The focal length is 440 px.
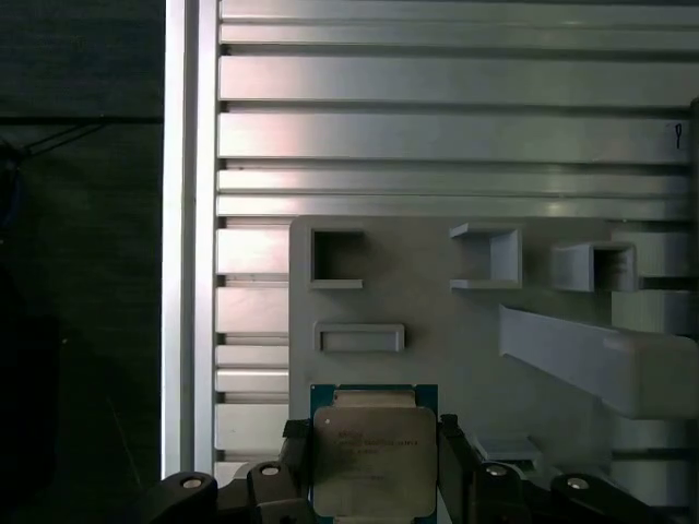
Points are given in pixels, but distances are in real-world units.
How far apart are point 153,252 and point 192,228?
933 mm

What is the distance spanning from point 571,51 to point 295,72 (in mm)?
193

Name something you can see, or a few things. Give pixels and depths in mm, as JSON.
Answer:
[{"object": "ribbed metal table", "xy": [437, 131], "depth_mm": 299}, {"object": "cpu", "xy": [371, 460], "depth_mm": 148}, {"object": "grey plastic fixture", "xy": [459, 329], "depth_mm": 290}]

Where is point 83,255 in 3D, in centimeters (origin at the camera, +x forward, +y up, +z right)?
(113.7, 2.8, -69.8)

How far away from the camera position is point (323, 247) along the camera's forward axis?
0.29 m

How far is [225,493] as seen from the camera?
0.11 meters

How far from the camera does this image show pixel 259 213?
0.30 meters

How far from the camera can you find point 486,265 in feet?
0.95

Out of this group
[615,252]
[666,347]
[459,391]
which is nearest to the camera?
[666,347]

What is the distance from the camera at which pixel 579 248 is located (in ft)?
0.86

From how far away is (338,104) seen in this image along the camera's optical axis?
29.9cm

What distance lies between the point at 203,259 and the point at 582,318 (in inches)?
10.29

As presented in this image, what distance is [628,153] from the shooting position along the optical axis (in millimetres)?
300

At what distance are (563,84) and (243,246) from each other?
0.25m

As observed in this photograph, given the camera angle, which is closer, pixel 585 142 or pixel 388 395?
pixel 388 395

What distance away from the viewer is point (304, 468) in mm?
129

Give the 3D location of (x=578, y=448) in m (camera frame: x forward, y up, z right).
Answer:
(0.292, -0.124, 0.157)

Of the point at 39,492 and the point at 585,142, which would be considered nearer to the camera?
the point at 585,142
